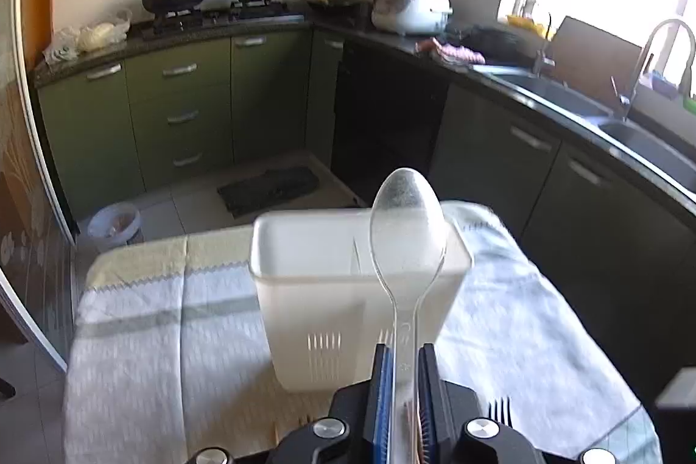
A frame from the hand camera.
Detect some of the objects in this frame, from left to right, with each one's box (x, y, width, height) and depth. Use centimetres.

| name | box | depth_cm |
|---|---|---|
| white trash bin | [86, 203, 57, 50] | 121.0 |
| dark floor mat | [217, 166, 103, 52] | 173.9 |
| white plastic container | [250, 209, 223, 183] | 23.7 |
| metal fork | [488, 397, 25, 30] | 33.9 |

